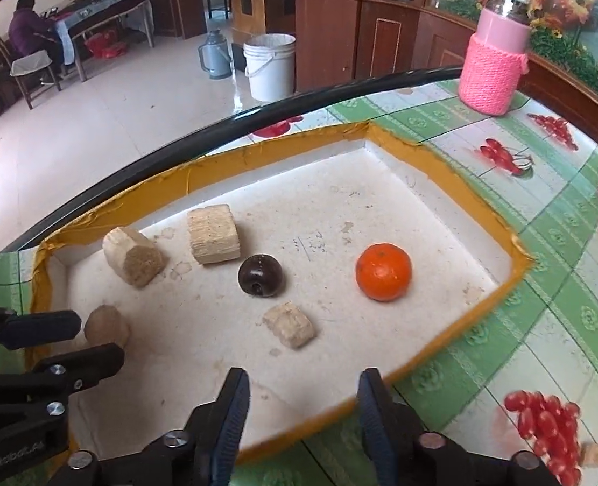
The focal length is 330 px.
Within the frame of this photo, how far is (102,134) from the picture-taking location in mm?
1777

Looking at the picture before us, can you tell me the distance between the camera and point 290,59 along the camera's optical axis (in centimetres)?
163.4

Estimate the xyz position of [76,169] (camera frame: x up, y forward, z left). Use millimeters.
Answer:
(471, 1569, 1269)

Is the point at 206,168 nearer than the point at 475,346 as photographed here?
No

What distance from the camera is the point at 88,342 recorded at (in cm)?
17.9

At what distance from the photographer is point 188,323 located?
19.2cm

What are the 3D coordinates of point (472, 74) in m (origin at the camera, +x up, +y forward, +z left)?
(0.228, 0.348, -0.220)

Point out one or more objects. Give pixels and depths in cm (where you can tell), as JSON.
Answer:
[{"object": "person", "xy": [28, 23]}, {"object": "small chunk", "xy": [289, 326], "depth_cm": 16.9}]

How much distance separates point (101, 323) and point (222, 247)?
9.0cm

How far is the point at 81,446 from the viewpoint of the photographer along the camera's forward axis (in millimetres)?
126

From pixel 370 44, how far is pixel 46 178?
189.3 cm

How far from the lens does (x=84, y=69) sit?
282.9cm

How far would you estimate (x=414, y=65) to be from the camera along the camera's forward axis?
1226mm

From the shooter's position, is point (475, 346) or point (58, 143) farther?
point (58, 143)

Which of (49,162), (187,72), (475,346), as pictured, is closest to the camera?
(475,346)

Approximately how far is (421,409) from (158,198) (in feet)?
0.742

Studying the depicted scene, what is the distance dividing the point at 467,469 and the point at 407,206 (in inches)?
8.51

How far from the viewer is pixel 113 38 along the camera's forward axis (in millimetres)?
2965
